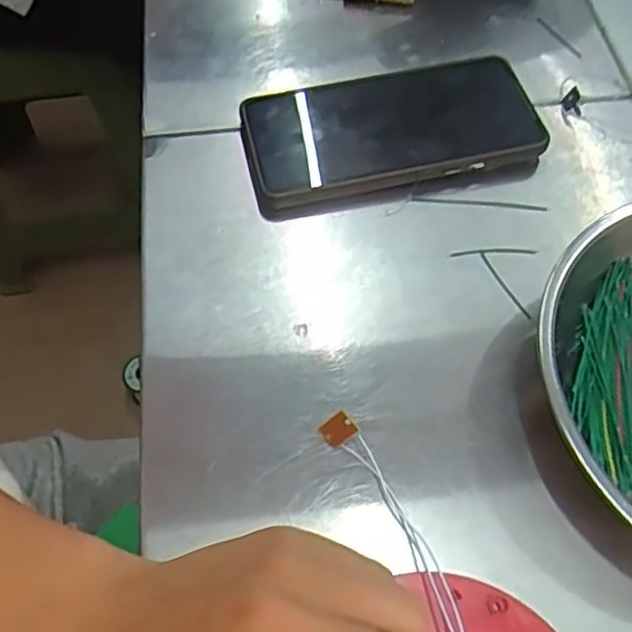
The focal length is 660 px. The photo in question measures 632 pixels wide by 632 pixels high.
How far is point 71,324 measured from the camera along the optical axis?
1217 millimetres

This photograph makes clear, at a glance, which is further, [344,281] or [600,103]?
[600,103]

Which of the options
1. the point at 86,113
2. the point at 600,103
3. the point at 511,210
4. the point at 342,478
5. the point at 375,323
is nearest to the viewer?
the point at 342,478

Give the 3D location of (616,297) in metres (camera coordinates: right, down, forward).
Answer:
(0.146, -0.009, 0.319)

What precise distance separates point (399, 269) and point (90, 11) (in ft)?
2.285

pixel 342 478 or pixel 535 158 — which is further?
pixel 535 158

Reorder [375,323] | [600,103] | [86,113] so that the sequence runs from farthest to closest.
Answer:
[86,113] → [600,103] → [375,323]

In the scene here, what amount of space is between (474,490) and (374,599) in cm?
9.3

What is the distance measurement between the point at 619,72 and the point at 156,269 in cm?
31.6

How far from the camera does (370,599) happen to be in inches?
8.23

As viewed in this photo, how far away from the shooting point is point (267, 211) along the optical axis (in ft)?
1.171

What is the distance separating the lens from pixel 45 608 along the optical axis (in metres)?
0.215

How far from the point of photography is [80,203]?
119.7 cm

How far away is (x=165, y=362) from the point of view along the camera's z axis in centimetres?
30.7

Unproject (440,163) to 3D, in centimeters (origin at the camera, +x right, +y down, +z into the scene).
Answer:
(6.8, -8.3, 35.7)

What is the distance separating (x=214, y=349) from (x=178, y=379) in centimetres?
2.2

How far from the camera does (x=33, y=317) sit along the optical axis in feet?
3.979

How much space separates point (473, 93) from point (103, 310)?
0.965m

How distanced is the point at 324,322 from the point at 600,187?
0.178 metres

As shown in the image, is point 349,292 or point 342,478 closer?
point 342,478

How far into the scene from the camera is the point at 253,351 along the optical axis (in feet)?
1.032

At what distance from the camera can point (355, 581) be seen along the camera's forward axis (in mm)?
212

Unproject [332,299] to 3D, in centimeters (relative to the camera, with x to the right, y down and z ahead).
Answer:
(0.8, -0.8, 32.8)
